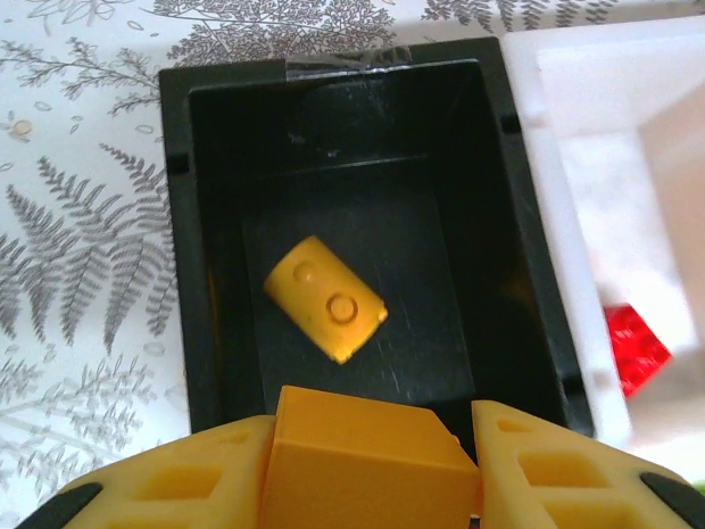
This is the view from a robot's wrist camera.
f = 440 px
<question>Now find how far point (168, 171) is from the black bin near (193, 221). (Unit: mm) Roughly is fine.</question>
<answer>18 mm</answer>
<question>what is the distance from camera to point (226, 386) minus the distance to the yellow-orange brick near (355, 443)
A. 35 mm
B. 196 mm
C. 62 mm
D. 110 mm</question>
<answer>C</answer>
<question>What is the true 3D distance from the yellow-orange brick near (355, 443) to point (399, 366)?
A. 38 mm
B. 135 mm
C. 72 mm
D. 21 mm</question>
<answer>B</answer>
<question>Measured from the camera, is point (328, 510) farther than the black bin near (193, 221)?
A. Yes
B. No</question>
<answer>B</answer>
